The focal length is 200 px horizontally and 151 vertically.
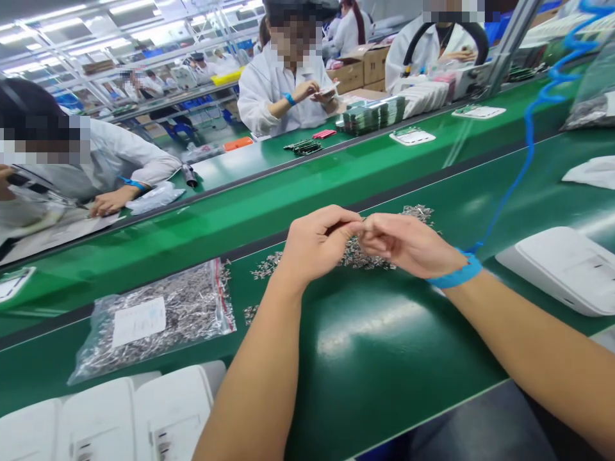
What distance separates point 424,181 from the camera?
50.1cm

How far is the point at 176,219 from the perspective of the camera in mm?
716

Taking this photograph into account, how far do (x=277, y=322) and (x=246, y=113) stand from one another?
980mm

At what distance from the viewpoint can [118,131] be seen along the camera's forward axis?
717mm

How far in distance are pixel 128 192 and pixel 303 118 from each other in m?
0.826

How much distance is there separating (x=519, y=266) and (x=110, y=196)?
107.6 centimetres

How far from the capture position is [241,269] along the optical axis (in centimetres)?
40.0

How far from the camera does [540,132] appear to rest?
20.99 inches

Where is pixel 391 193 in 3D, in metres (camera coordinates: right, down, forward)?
(0.203, -0.119, 0.488)

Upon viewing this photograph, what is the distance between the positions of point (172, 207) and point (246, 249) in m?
0.421

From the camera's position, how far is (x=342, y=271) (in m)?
0.399

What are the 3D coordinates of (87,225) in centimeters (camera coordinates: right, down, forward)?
(-74.6, -2.3, 67.2)

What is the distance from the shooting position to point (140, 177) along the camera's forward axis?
0.749m

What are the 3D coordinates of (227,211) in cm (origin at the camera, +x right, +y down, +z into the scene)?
(-26.2, -8.4, 65.9)

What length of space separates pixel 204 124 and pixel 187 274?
4.586 meters

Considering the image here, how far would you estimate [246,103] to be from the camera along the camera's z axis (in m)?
0.787

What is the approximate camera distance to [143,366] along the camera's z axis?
0.995 ft
